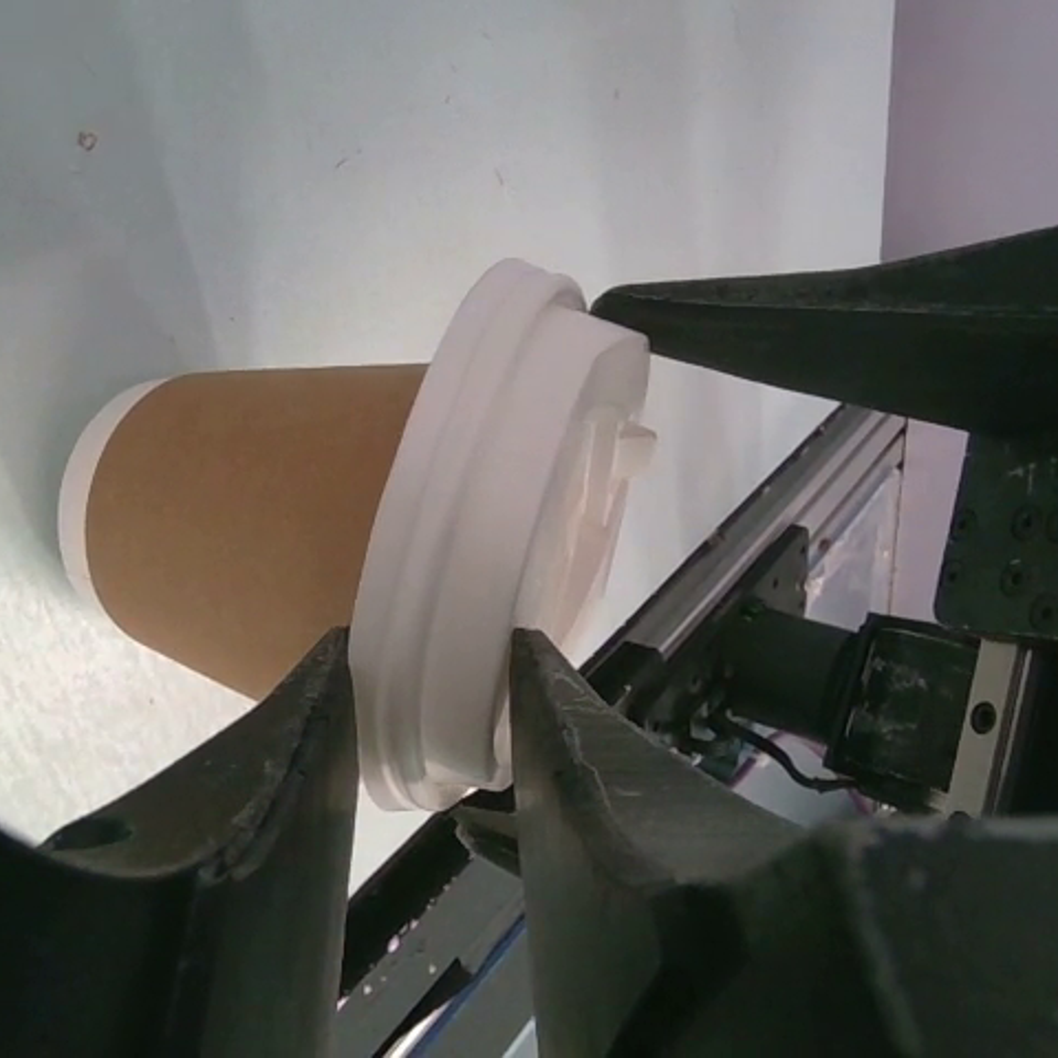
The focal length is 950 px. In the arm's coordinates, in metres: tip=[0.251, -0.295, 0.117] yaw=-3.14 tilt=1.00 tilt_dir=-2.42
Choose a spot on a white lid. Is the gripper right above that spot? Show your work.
White lid: pixel (525, 446)
Going straight down, the gripper lands at: (71, 522)
Gap right in the image ≈ -0.003 m
Gap up in the image ≈ 0.035 m
Image right, in the arm's axes = (cos(yaw), sin(yaw)) = (cos(-3.14), sin(-3.14)) = (-1.000, -0.002)
Image up, in the arm's axes = (-sin(yaw), cos(yaw)) = (0.002, -1.000)
Move = gap right × image right + gap up × image up = -0.003 × (-1.000, -0.002) + 0.035 × (0.002, -1.000) = (0.003, -0.035) m
New position = tip + move = (0.251, -0.295) + (0.003, -0.035) = (0.254, -0.330) m
Length of the move = √(0.003² + (-0.035)²) = 0.035 m
Lined up (within 0.02 m)? 0.035 ≥ 0.02, so no
